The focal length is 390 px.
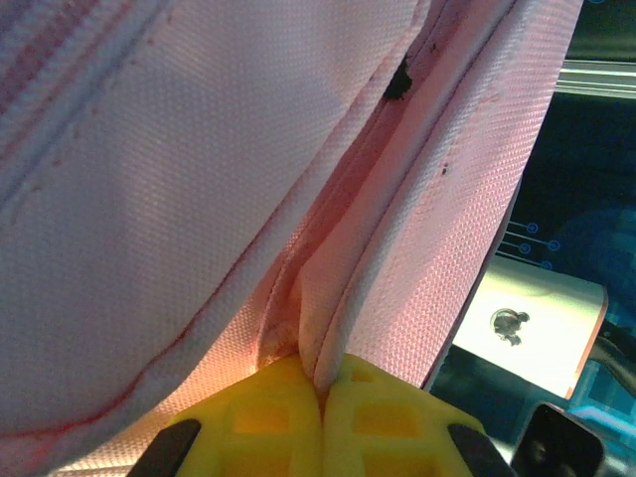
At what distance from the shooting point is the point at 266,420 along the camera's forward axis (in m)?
0.064

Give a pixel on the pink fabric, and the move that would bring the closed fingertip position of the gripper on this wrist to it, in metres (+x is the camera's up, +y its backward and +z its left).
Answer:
(333, 298), offset (0.022, 0.015, -0.002)

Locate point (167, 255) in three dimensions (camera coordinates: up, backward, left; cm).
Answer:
(-0.3, -7.1, 2.8)

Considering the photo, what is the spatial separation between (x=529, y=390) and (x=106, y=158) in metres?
0.740

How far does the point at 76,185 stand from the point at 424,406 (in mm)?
69

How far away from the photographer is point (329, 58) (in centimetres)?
7.4

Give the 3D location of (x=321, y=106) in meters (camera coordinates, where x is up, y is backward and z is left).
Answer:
(0.026, -0.077, -0.001)

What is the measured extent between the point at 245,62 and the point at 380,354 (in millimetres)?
75

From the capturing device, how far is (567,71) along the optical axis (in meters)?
0.621

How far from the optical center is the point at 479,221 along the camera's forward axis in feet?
0.348

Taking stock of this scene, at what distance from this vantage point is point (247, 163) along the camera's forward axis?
73 mm

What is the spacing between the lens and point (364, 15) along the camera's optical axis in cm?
7.3

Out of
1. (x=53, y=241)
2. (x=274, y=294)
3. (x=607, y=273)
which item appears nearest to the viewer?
(x=53, y=241)

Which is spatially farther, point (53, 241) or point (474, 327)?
point (474, 327)

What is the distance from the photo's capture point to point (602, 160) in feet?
2.006

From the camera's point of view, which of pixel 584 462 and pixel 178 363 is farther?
pixel 584 462

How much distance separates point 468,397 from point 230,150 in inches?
29.26

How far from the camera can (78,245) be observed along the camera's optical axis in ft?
0.209
